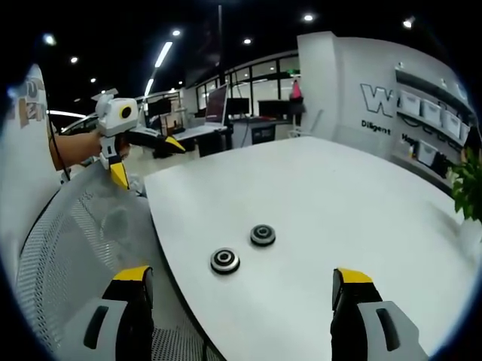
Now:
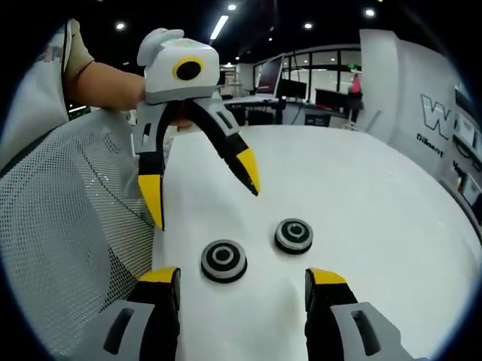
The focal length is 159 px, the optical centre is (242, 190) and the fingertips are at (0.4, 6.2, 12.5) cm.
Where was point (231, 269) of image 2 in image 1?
[231, 264]
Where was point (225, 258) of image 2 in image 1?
[226, 258]
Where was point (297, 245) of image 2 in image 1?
[266, 240]
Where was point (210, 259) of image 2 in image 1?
[217, 260]
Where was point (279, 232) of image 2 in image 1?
[252, 234]
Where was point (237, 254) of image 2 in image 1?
[232, 254]
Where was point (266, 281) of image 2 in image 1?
[253, 267]
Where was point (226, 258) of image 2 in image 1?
[226, 258]
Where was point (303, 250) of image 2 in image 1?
[271, 242]
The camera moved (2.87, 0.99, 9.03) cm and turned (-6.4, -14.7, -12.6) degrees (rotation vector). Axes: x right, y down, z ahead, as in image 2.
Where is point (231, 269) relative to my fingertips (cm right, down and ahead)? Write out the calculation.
In image 1: (231, 264)
Lens distortion: too large to triangulate
Depth by eye ~ 12.6 cm
Right of the camera ~ -1.0 cm
Down from the camera ~ 6.9 cm
From the fingertips = (right, down, depth) - fingertips = (-1.0, 6.9, 12.6) - (0.4, 6.2, 12.5) = (-1.4, 0.7, 0.1) cm
Would closing now pinch that exact spot? yes
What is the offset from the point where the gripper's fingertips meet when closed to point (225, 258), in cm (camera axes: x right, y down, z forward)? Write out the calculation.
In image 1: (226, 258)
Lens distortion: too large to triangulate
Depth by eye ~ 13.4 cm
Right of the camera ~ -1.6 cm
Down from the camera ~ 6.1 cm
From the fingertips = (right, down, depth) - fingertips = (-1.6, 6.1, 13.4) - (0.4, 6.2, 12.5) = (-2.0, -0.1, 0.9) cm
Would closing now pinch that exact spot? maybe
